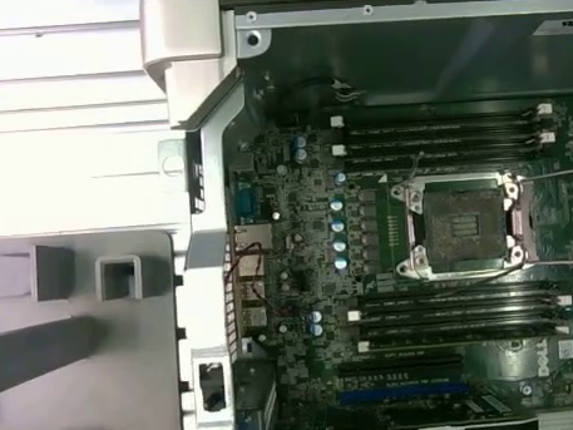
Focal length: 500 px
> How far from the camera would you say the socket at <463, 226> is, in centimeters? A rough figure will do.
35 cm.
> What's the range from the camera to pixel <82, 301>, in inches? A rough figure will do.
15 in.
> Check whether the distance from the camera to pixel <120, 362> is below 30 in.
Yes.
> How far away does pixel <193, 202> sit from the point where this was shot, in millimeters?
227 mm.
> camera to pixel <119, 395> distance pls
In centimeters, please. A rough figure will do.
37 cm.
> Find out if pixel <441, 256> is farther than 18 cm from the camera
Yes.
